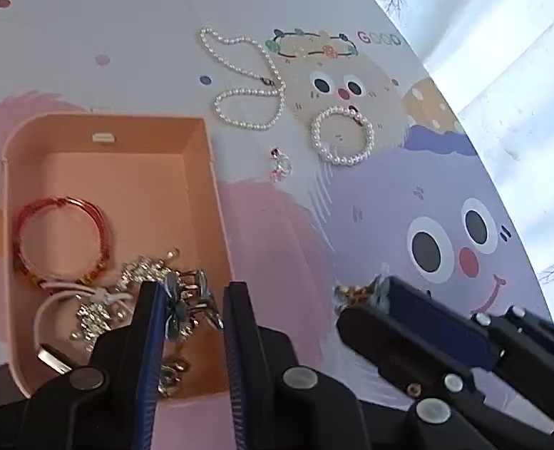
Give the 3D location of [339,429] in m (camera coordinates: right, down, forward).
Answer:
(0.012, 0.035, 0.069)

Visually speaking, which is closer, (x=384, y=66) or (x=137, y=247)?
(x=137, y=247)

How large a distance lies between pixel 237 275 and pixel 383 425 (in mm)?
239

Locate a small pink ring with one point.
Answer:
[280,161]

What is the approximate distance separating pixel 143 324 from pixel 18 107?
258 mm

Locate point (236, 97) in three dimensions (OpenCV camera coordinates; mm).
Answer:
(-34, -112, 374)

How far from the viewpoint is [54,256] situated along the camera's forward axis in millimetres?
249

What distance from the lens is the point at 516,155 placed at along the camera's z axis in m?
0.485

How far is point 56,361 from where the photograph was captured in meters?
0.211

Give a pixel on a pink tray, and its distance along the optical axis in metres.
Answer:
(207, 183), 0.280 metres

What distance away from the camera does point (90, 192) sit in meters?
0.277

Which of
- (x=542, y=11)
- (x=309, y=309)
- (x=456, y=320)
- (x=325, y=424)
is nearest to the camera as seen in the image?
(x=325, y=424)

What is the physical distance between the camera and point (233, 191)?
33.4cm

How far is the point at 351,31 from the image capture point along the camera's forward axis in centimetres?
50.5

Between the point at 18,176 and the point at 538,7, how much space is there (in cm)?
55.2

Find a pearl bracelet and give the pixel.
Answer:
(341, 135)

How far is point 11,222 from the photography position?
0.729ft

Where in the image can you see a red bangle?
[60, 242]

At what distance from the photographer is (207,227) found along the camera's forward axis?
28.3 centimetres

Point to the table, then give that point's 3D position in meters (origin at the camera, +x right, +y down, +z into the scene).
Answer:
[100,41], at (-0.147, -0.156, 0.329)

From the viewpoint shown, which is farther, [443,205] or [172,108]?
[443,205]

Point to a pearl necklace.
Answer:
[251,93]

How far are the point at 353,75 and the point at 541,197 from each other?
0.280 meters
